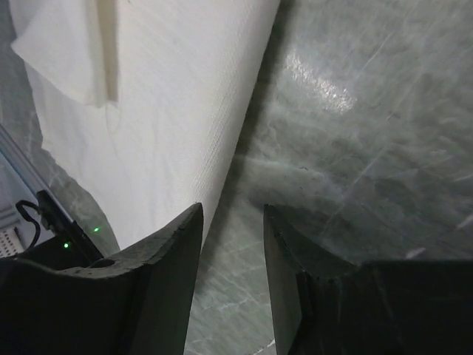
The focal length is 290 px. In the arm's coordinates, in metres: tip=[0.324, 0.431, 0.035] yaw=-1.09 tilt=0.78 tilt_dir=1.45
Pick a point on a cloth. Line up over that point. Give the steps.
Cloth: pixel (150, 151)
Spot straight below the gripper: (251, 199)
Gap right in the image ≈ -0.073 m
Gap up in the image ≈ 0.013 m
Image right, in the arm's axes = (cos(yaw), sin(yaw)) = (cos(-1.09), sin(-1.09)) = (0.462, -0.887)
Image up, in the arm's axes = (-sin(yaw), cos(yaw)) = (0.887, 0.462)
Move = gap right × image right + gap up × image up = -0.073 × (0.462, -0.887) + 0.013 × (0.887, 0.462) = (-0.022, 0.071) m
New position = tip + move = (0.324, 0.431) + (-0.022, 0.071) = (0.302, 0.502) m
Length of the move = √((-0.022)² + 0.071²) = 0.074 m
Lined up to begin with (within 0.02 m)? 0.074 ≥ 0.02, so no
